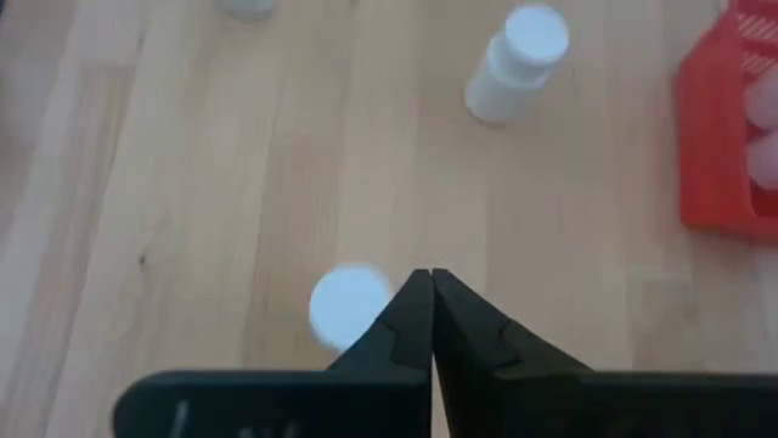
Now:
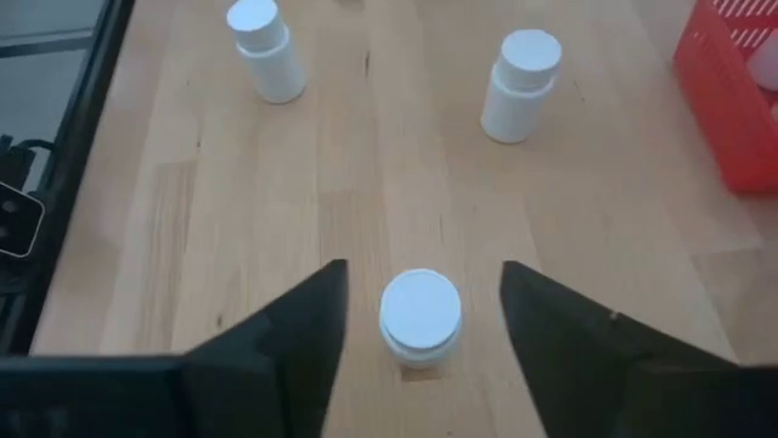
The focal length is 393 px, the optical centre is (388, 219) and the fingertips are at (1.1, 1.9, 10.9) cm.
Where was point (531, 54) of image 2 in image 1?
[535, 38]
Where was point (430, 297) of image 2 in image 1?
[361, 299]
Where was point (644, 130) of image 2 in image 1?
[626, 140]
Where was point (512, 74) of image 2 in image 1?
[509, 56]
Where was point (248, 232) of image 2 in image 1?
[185, 169]
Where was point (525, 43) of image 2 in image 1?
[532, 25]
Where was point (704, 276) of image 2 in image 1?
[633, 301]
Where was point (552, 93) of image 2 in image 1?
[544, 85]
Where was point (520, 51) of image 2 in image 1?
[524, 33]
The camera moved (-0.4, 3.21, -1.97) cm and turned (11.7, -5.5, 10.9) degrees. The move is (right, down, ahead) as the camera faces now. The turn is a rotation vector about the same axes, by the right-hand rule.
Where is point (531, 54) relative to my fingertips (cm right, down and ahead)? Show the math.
Match in image 1: (535, 38)
Lens distortion: small
Without the rotation = (535, 38) rotated by (-11.7, 5.5, -10.9) degrees = (538, 97)
Parallax in y = 97 - 54 = 43 px
Pixels from centre = 97 - 219 = -122 px
Depth = (focal length * move down - pixels from centre * move ahead) / parallax = (393 * 3.21 - (-122) * (-1.97)) / 43 = (1261.53 - 240.34) / 43 = 1021.19 / 43 = 23.7 cm
Right of the camera = (x - centre x) * depth / focal length = (531 - 388) * 23.7 / 393 = 8.6 cm
Down from the camera = (y - centre y) * depth / focal length = (54 - 219) * 23.7 / 393 = -10.0 cm
Offset = (right, down, depth) - fingertips = (8.6, -10.0, 23.7) - (1.1, 1.9, 10.9) = (7.5, -11.9, 12.8) cm
If I closed now, would that point be between the fingertips? no
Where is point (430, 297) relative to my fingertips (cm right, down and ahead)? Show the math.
Match in image 1: (361, 299)
Lens distortion: small
Without the rotation = (361, 299) rotated by (-11.7, 5.5, -10.9) degrees = (423, 387)
Parallax in y = 387 - 297 = 90 px
Pixels from centre = 387 - 219 = 168 px
Depth = (focal length * move down - pixels from centre * move ahead) / parallax = (393 * 3.21 - 168 * (-1.97)) / 90 = (1261.53 - (-330.96)) / 90 = 1592.49 / 90 = 17.7 cm
Right of the camera = (x - centre x) * depth / focal length = (430 - 388) * 17.7 / 393 = 1.9 cm
Down from the camera = (y - centre y) * depth / focal length = (297 - 219) * 17.7 / 393 = 3.5 cm
Offset = (right, down, depth) - fingertips = (1.9, 3.5, 17.7) - (1.1, 1.9, 10.9) = (0.8, 1.6, 6.8) cm
If I closed now, would that point be between the fingertips? no
